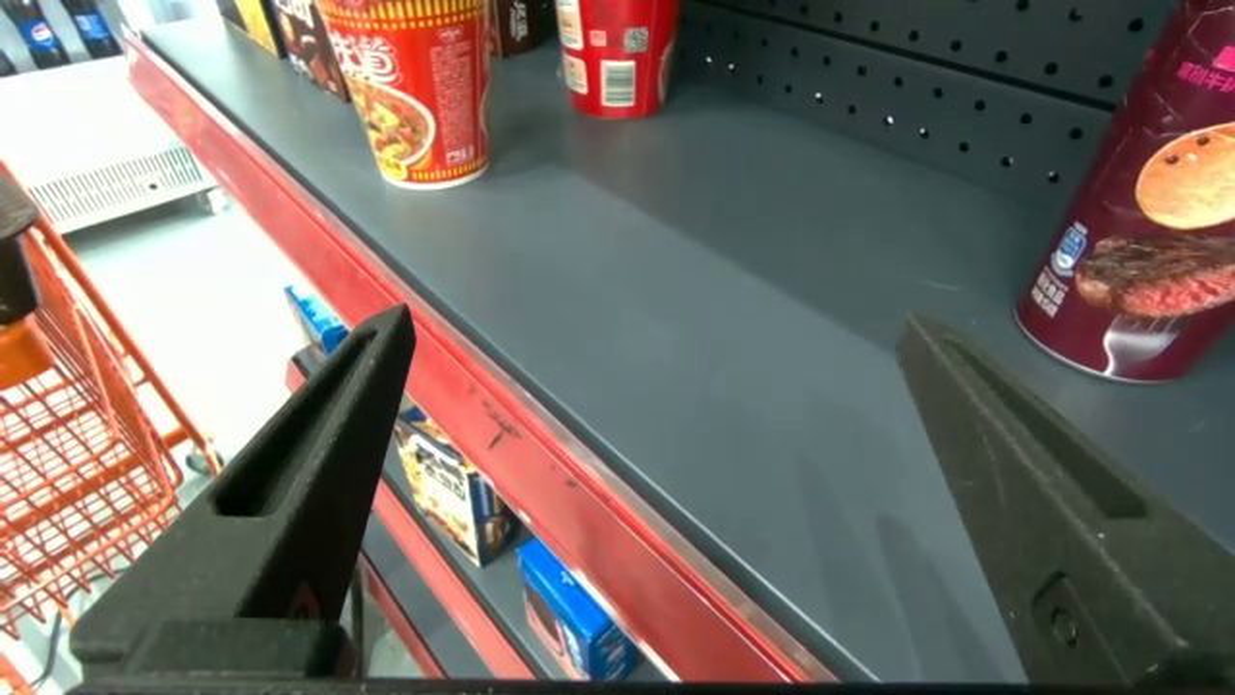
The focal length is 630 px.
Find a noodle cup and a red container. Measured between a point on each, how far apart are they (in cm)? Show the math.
Noodle cup: at (410, 41), depth ≈ 29.8 cm
Red container: at (620, 31), depth ≈ 38.9 cm
Offset across the image ≈ 11.3 cm
Depth offset = 38.9 - 29.8 = 9.1 cm
Distance = sqrt(offset across the image^2 + depth offset^2) = sqrt(11.3^2 + 9.1^2) = 14.5 cm
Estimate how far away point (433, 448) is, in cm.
52.9
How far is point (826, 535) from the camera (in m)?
0.217
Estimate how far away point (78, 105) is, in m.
1.621
